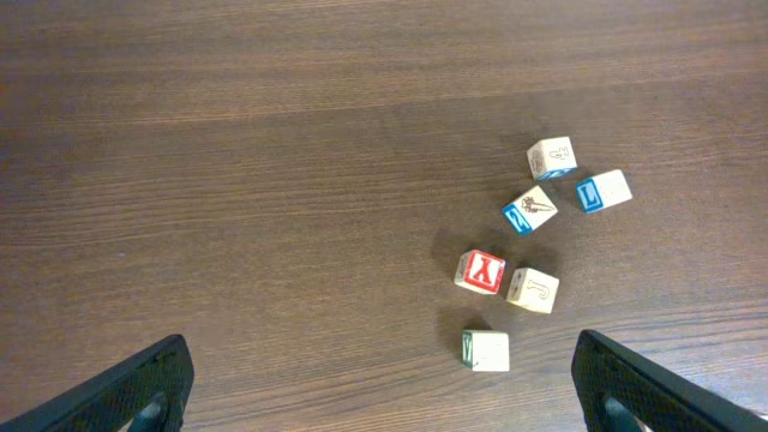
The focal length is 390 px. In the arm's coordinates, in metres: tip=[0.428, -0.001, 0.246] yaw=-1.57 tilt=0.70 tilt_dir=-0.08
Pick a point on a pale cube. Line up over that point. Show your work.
Pale cube: at (484, 342)
Going straight down, the gripper lands at: (363, 323)
Gap right in the image ≈ 0.099 m
Gap up in the image ≈ -0.013 m
Image right, in the arm's axes = (cos(yaw), sin(yaw)) = (cos(-1.57), sin(-1.57)) = (0.001, -1.000)
Image up, in the arm's axes = (-sin(yaw), cos(yaw)) = (1.000, 0.001)
Move = gap right × image right + gap up × image up = 0.099 × (0.001, -1.000) + (-0.013) × (1.000, 0.001) = (-0.013, -0.099) m
New position = tip + move = (0.428, -0.001) + (-0.013, -0.099) = (0.415, -0.100) m
Distance to move = √((-0.013)² + (-0.099)²) = 0.100 m
Lined up already (within 0.02 m)? 0.100 ≥ 0.02, so no
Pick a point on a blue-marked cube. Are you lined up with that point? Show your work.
Blue-marked cube: at (604, 191)
Going straight down, the gripper lands at: (363, 323)
Gap right in the image ≈ 0.217 m
Gap up in the image ≈ 0.120 m
Image right, in the arm's axes = (cos(yaw), sin(yaw)) = (cos(-1.57), sin(-1.57)) = (0.001, -1.000)
Image up, in the arm's axes = (-sin(yaw), cos(yaw)) = (1.000, 0.001)
Move = gap right × image right + gap up × image up = 0.217 × (0.001, -1.000) + 0.120 × (1.000, 0.001) = (0.120, -0.217) m
New position = tip + move = (0.428, -0.001) + (0.120, -0.217) = (0.548, -0.218) m
Distance to move = √(0.120² + (-0.217)²) = 0.248 m
Lined up (within 0.02 m)? 0.248 ≥ 0.02, so no
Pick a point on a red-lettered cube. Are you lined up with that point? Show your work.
Red-lettered cube: at (481, 265)
Going straight down, the gripper lands at: (363, 323)
Gap right in the image ≈ 0.099 m
Gap up in the image ≈ 0.049 m
Image right, in the arm's axes = (cos(yaw), sin(yaw)) = (cos(-1.57), sin(-1.57)) = (0.001, -1.000)
Image up, in the arm's axes = (-sin(yaw), cos(yaw)) = (1.000, 0.001)
Move = gap right × image right + gap up × image up = 0.099 × (0.001, -1.000) + 0.049 × (1.000, 0.001) = (0.049, -0.099) m
New position = tip + move = (0.428, -0.001) + (0.049, -0.099) = (0.477, -0.100) m
Distance to move = √(0.049² + (-0.099)²) = 0.110 m
Lined up (within 0.02 m)? 0.110 ≥ 0.02, so no
